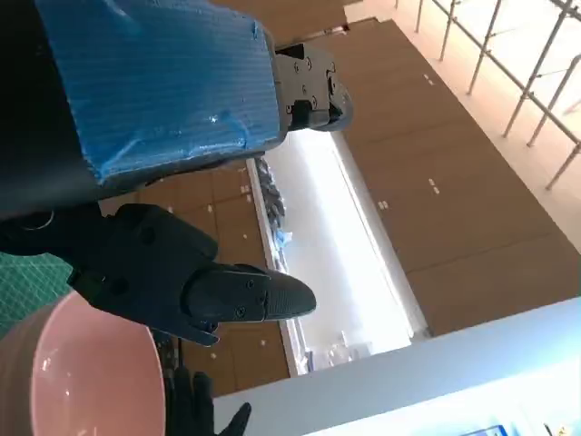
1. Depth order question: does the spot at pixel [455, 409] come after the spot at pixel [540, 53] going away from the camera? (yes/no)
no
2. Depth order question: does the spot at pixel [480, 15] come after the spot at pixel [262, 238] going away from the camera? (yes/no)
yes
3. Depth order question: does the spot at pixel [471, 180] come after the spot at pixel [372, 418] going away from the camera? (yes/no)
yes
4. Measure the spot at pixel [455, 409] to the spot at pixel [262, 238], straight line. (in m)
1.45
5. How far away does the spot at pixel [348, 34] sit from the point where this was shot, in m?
3.10
